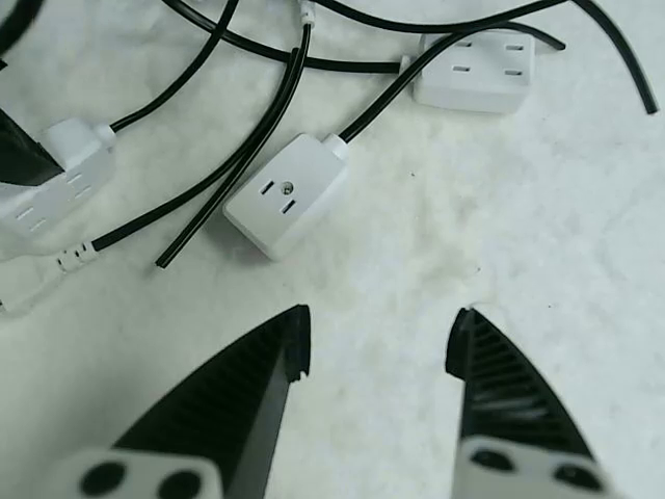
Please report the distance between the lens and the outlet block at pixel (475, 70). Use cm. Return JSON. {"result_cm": 19.8}
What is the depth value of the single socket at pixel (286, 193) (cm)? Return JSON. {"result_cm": 18.9}
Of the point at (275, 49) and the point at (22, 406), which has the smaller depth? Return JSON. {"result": "point at (22, 406)"}
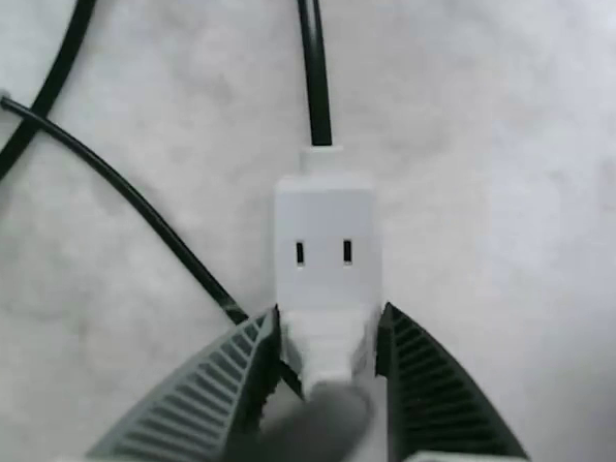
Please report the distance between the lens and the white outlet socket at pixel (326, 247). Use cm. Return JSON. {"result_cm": 11.7}
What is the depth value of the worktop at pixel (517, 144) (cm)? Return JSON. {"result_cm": 13.2}
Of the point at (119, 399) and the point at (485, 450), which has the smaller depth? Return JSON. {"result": "point at (485, 450)"}
